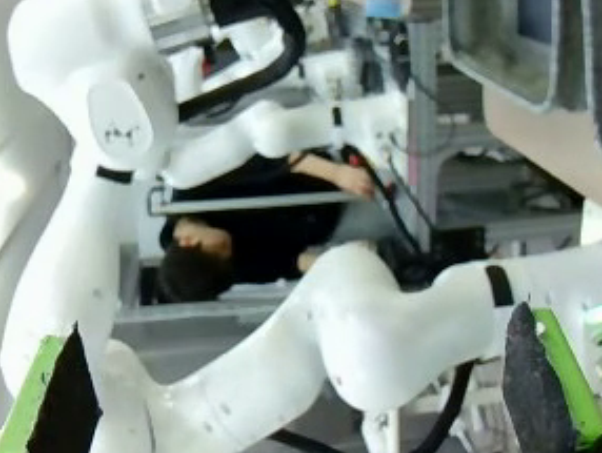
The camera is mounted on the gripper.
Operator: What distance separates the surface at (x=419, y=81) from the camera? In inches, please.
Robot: 72.4
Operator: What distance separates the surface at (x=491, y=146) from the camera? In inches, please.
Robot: 78.0
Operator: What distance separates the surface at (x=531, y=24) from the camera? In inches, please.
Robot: 30.9
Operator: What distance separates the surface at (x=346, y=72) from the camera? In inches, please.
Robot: 96.4
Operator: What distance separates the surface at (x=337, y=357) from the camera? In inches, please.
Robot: 31.6
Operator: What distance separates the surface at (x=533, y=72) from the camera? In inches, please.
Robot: 30.7
